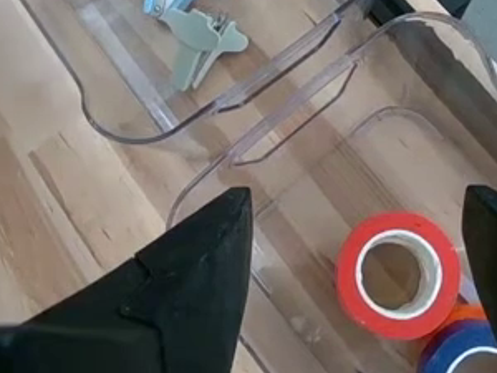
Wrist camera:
If the photo were flipped upside down, which of the blue roll at 464,339 or the red tape roll at 401,229 would end up nearer the bottom edge?
1) the red tape roll 2) the blue roll
Answer:
1
Would the centre of the photo get closer to the blue roll at 464,339 if the blue roll at 464,339 were nudged slightly rightward?
1) yes 2) no
Answer:
2
If x were measured leftward from the right edge, which of the blue roll at 464,339 and the image centre would have the higher x, the centre or the object?
1) the centre 2) the object
Answer:
1
